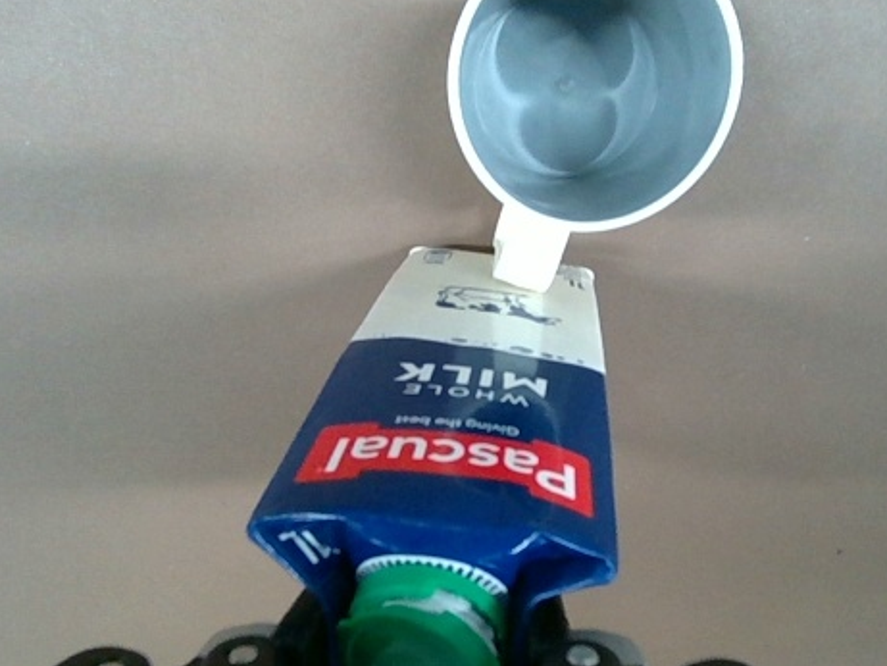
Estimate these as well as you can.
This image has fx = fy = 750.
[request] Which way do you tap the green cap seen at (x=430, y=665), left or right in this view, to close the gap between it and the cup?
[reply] right
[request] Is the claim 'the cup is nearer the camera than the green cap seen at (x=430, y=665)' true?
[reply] no
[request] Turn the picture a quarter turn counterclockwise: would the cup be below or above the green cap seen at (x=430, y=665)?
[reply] above
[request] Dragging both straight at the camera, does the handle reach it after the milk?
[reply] yes
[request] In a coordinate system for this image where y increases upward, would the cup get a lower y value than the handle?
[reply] no
